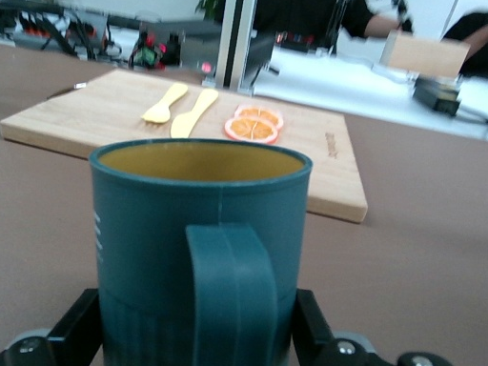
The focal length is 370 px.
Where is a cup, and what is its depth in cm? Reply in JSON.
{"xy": [200, 217], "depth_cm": 9.8}
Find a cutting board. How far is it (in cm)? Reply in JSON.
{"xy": [94, 115], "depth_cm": 37.4}
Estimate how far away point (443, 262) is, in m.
0.268
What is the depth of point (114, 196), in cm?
10.2
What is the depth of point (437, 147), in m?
0.494
